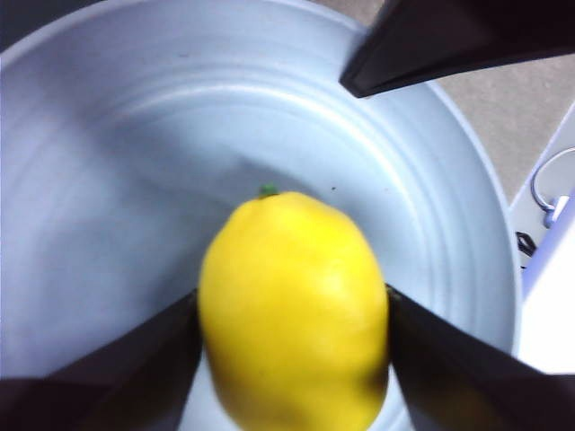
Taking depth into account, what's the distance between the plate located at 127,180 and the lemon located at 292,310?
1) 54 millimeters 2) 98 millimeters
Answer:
2
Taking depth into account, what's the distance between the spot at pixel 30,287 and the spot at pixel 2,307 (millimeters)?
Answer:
11 millimeters
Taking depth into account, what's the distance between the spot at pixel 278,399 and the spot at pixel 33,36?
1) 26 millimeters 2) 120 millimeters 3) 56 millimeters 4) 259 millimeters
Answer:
2
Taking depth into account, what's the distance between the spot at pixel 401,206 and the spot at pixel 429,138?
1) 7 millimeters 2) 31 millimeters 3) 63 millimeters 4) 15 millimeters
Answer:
2
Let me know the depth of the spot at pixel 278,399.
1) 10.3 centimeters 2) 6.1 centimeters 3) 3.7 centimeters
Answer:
1
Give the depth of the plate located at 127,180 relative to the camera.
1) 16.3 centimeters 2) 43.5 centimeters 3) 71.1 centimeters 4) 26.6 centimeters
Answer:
1
